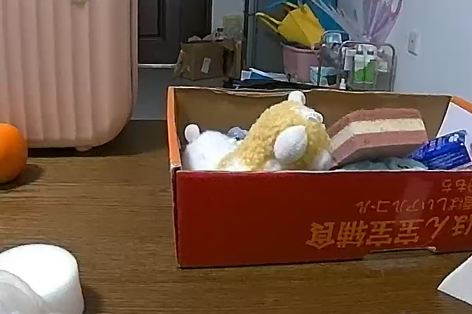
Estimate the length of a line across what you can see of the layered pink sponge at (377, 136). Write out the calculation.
Actual size ~ 4.0 cm
Endpoints: (373, 108), (381, 157)
Size in pixels = sqrt((381 - 373)**2 + (157 - 108)**2) = 50 px
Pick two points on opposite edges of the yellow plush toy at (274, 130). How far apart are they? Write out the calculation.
Actual size ~ 4.4 cm
Endpoints: (274, 105), (275, 171)
Size in pixels = sqrt((275 - 274)**2 + (171 - 105)**2) = 66 px
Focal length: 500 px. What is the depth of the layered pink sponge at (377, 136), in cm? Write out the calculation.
Depth = focal length * actual size / size in pixels = 500 * 4.0 / 50 = 40.0 cm
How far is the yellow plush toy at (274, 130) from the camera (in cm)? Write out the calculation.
Depth = focal length * actual size / size in pixels = 500 * 4.4 / 66 = 33.3 cm
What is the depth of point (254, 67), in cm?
310.9
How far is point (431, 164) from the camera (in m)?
0.433
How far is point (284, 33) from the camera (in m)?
2.676
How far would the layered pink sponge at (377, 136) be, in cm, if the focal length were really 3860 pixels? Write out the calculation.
Depth = focal length * actual size / size in pixels = 3860 * 4.0 / 50 = 308.8 cm
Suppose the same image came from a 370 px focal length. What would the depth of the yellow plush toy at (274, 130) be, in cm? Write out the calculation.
Depth = focal length * actual size / size in pixels = 370 * 4.4 / 66 = 24.7 cm
